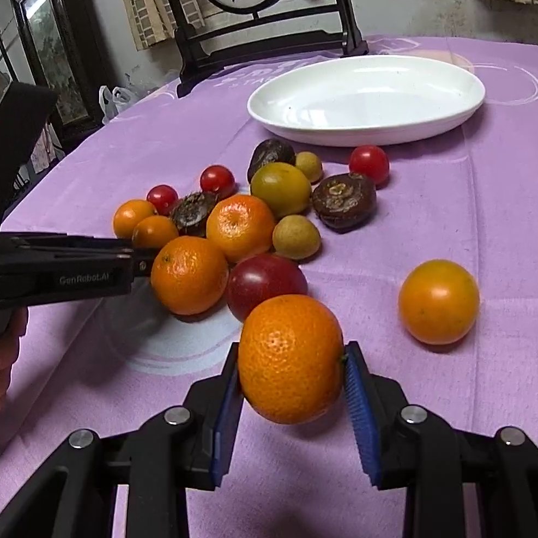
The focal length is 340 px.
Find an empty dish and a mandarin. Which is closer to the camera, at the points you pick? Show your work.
Empty dish: pixel (367, 100), depth ≈ 34.4 cm
Mandarin: pixel (291, 358), depth ≈ 9.6 cm
Depths: 9.6 < 34.4
Answer: mandarin
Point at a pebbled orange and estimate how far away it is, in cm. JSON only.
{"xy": [188, 275], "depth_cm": 17.1}
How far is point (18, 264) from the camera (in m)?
0.10
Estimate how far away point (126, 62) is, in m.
1.32
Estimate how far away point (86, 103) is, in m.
1.28
